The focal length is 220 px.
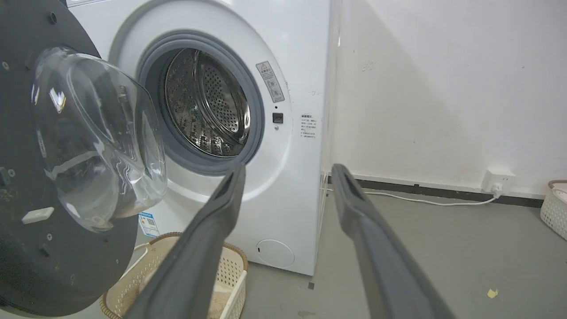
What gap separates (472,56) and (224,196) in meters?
0.993

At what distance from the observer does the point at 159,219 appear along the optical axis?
2.297 feet

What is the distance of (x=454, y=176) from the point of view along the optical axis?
0.910 meters

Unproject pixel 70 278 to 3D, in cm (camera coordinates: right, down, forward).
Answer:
(-24.6, 14.2, 23.8)

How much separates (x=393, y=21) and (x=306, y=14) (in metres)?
0.578

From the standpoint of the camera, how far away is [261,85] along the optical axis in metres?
0.440

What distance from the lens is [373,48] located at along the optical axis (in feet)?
2.619

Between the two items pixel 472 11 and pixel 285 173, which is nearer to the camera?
pixel 285 173

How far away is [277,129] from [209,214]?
39.5cm

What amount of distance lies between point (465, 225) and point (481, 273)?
223mm

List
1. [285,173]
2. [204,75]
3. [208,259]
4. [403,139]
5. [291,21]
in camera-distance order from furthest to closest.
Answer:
[403,139] > [204,75] > [285,173] > [291,21] > [208,259]

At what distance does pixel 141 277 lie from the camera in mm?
548

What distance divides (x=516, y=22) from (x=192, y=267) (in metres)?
1.074

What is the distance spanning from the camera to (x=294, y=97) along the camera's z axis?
1.352 feet

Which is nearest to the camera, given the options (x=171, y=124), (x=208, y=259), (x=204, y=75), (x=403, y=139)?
(x=208, y=259)

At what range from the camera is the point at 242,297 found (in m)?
0.523

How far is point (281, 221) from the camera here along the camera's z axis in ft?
1.824

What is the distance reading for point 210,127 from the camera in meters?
0.898

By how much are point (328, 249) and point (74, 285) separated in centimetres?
66.0

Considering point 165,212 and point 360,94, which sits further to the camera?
point 360,94

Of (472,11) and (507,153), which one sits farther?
(507,153)

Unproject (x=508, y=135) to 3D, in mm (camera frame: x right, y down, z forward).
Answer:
(854, -78, 790)

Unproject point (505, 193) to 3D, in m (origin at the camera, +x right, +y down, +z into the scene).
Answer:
(0.898, 0.150, 0.841)
